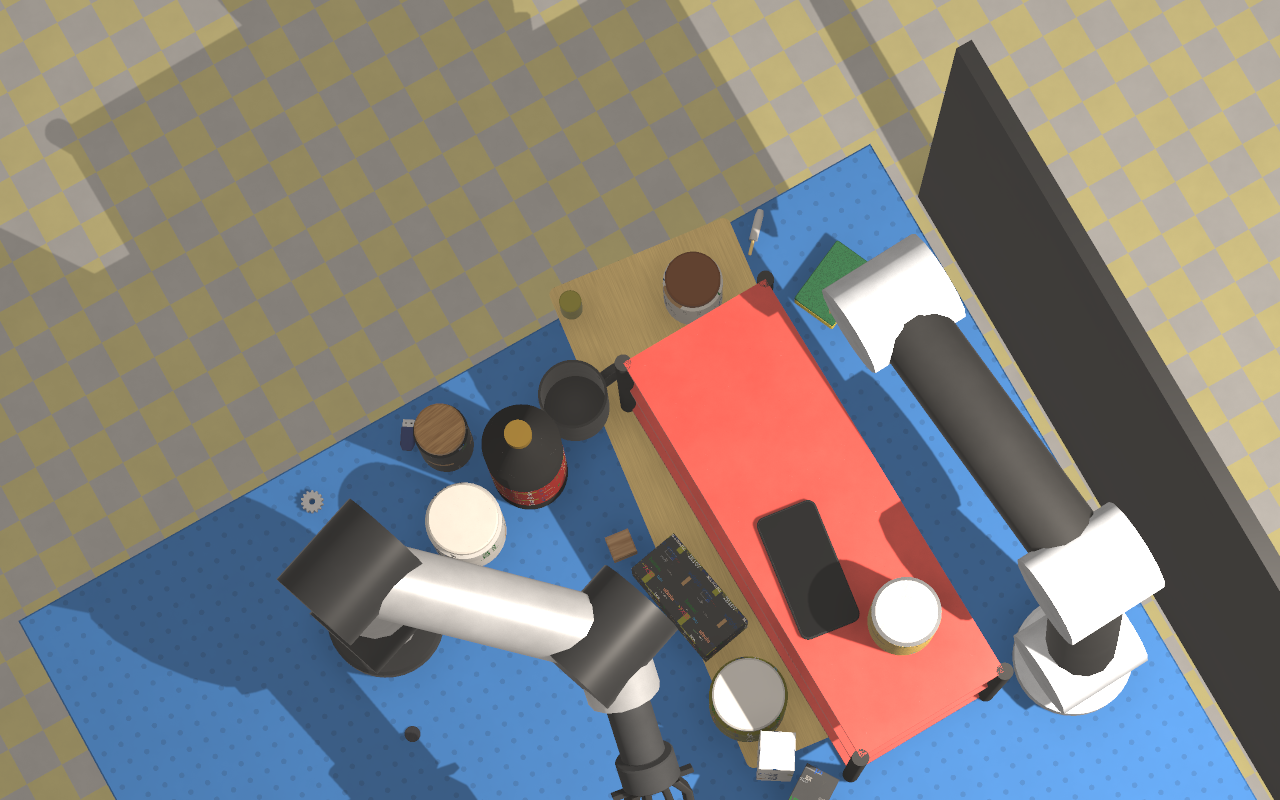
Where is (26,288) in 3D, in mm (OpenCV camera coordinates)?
(-814, -148, 5281)

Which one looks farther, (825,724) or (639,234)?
(639,234)

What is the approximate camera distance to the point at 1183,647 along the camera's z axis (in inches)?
204.04

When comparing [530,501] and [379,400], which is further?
[379,400]

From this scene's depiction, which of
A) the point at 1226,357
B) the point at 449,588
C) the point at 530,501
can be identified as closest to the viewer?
the point at 449,588

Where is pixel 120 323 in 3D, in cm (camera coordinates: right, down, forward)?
(-68.8, -10.1, 527.1)

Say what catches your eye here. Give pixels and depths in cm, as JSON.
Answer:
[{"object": "phone", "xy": [808, 569], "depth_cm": 428.7}, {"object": "jar", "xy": [747, 698], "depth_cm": 443.6}]

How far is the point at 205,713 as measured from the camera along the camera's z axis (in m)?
4.582

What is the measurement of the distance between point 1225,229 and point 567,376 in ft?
3.573

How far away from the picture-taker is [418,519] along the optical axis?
461.3 cm

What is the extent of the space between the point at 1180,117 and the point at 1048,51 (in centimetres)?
19.6

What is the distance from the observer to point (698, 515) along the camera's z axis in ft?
15.079

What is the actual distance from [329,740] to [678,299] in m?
0.647

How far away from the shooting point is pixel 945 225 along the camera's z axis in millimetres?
5191

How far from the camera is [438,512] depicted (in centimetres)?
448.8

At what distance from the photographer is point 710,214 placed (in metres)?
5.281

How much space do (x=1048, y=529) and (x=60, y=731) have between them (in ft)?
5.443

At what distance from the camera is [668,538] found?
4525mm
